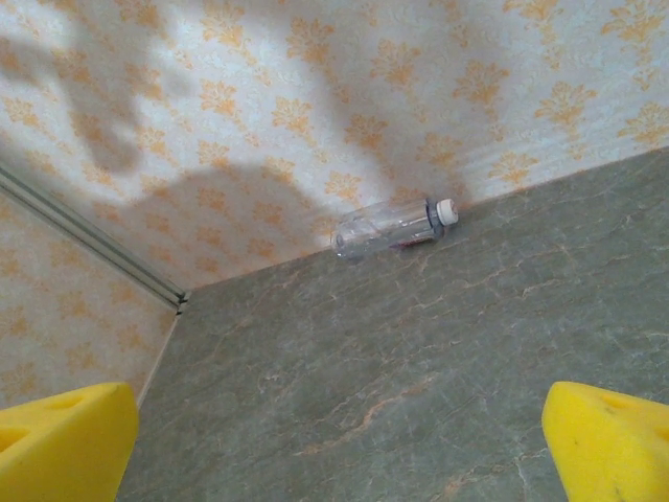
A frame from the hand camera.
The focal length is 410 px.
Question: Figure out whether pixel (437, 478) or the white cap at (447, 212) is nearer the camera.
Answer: pixel (437, 478)

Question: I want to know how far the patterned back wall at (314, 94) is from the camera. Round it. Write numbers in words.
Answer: nineteen inches

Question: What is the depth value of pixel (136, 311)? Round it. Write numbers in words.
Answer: thirty-two inches

